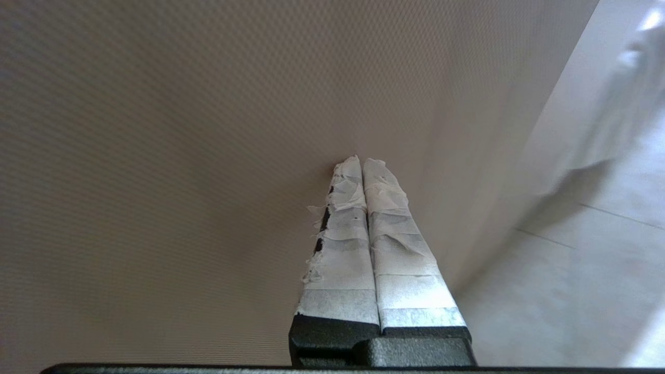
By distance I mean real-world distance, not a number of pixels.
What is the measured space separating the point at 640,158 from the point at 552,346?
88.2cm

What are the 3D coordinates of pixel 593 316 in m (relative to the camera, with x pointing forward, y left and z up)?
(0.801, -0.630, -0.304)

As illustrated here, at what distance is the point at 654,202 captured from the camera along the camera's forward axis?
105.1 centimetres

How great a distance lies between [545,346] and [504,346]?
92 mm

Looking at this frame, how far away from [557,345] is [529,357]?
7.6cm

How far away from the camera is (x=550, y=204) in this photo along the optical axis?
1.03m

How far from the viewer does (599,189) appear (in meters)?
1.09

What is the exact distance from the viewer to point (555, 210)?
3.374 ft

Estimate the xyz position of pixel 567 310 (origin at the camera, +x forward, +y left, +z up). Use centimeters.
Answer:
(81.2, -57.5, -29.4)

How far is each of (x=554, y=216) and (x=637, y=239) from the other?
0.717 feet

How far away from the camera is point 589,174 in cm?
112.9

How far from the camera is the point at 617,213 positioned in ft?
3.35

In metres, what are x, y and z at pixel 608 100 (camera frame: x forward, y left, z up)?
(0.682, -0.565, 0.184)

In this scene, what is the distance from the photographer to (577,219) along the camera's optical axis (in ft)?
3.30

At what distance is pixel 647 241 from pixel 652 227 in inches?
2.70

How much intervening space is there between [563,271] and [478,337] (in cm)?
32.4

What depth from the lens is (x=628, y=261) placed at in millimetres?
905

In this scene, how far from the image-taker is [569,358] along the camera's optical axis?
2.418 feet
